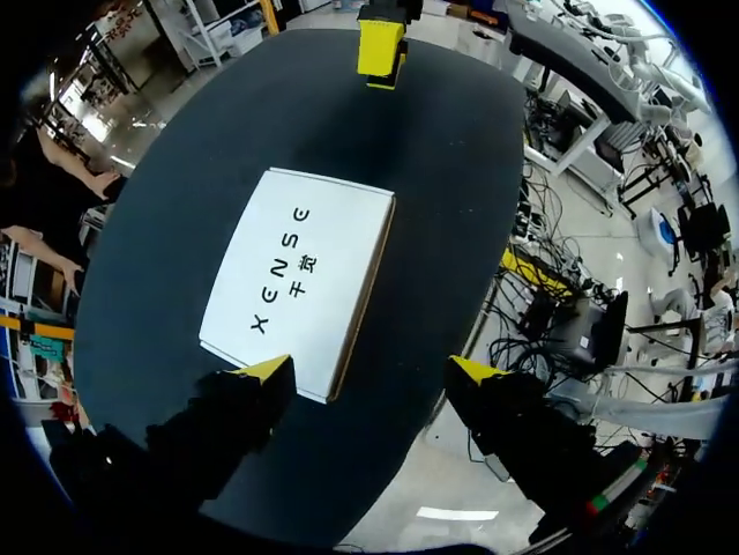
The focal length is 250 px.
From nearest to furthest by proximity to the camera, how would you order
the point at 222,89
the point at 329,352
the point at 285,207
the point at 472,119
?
the point at 329,352 < the point at 285,207 < the point at 472,119 < the point at 222,89

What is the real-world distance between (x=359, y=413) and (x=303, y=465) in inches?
3.84

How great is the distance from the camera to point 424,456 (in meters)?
0.839

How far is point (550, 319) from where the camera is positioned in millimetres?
849

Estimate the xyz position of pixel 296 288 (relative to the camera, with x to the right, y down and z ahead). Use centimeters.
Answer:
(-6.4, 1.4, 20.2)

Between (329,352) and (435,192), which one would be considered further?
(435,192)

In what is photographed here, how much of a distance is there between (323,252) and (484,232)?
17.8cm

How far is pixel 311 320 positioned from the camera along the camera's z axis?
0.196 m

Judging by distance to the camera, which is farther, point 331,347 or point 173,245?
point 173,245

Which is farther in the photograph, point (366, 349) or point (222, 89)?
point (222, 89)

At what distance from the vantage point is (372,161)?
274mm

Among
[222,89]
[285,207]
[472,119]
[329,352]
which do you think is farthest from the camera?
[222,89]

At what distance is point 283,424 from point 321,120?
38.4 cm

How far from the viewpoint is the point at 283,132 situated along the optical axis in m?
0.289

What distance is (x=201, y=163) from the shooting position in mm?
284

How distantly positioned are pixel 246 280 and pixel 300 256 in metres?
0.057

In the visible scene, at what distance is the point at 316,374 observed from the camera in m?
0.186

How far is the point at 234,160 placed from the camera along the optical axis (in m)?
0.281

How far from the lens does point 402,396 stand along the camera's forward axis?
0.718 ft

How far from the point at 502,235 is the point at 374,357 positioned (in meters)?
0.198

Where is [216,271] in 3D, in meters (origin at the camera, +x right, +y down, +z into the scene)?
(-0.181, -0.001, 0.245)

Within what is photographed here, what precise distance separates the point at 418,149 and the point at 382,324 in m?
0.216

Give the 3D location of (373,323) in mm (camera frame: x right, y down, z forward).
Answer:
(2, 50, 234)
